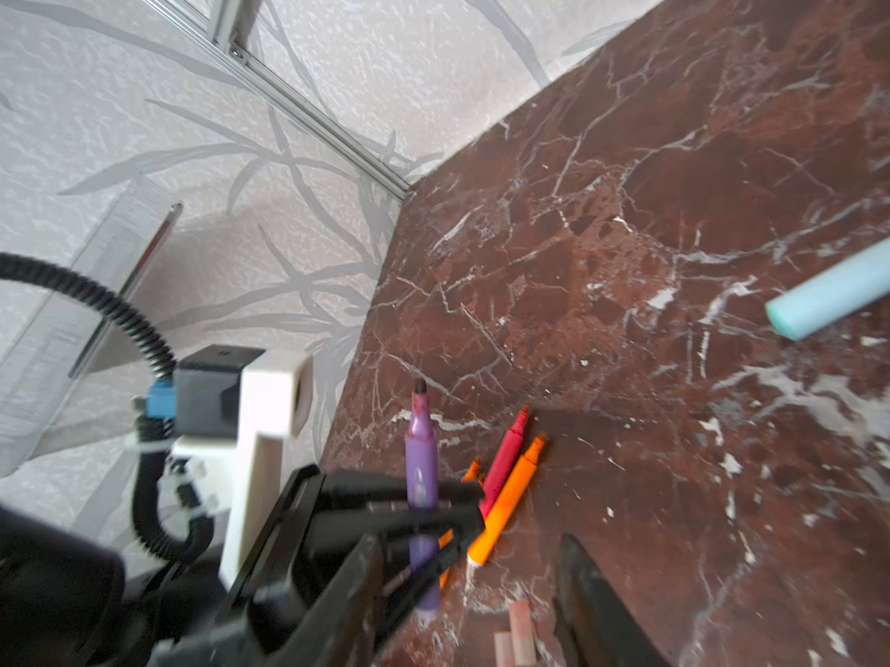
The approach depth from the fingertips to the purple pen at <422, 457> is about 72 millimetres.
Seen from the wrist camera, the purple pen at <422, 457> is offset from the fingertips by 17 millimetres to the left.
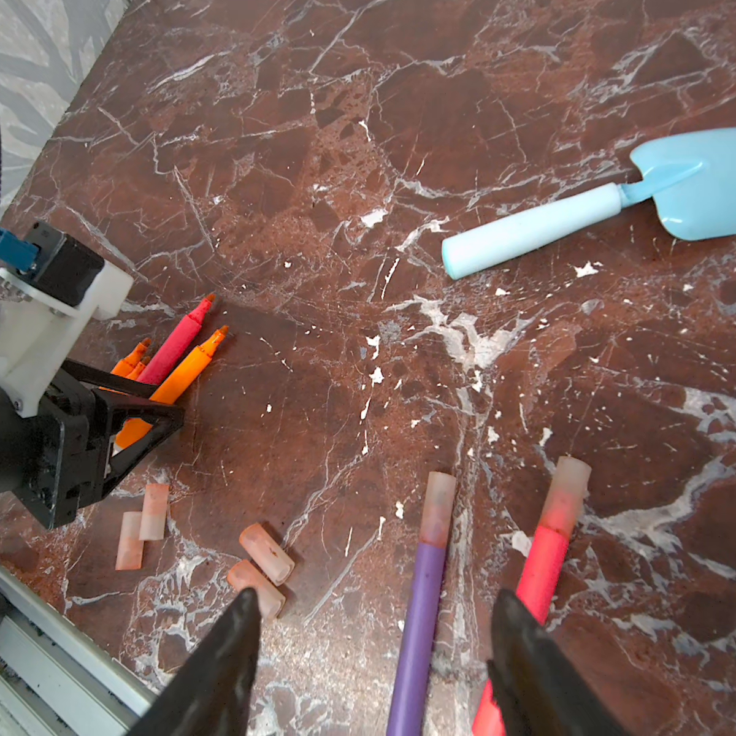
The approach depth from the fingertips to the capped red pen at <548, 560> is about 76 millimetres.
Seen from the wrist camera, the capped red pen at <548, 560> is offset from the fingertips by 87 millimetres to the right.
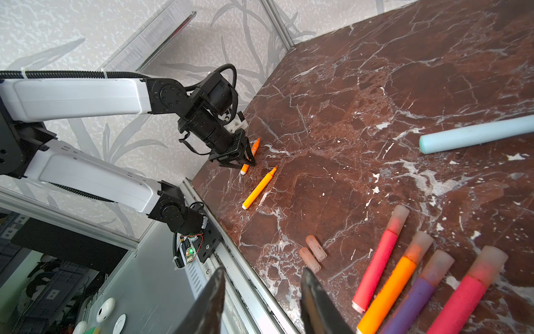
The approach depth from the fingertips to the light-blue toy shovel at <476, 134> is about 159 millimetres.
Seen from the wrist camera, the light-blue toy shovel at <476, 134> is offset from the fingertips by 269 millimetres to the right.
